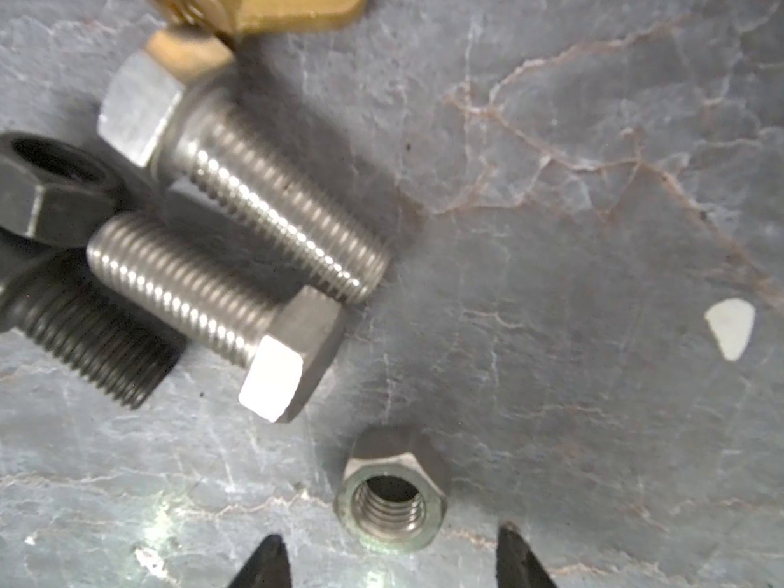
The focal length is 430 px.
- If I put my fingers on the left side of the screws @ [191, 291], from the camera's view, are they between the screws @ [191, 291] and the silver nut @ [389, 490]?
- No.
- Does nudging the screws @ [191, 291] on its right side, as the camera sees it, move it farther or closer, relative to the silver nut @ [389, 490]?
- Farther.
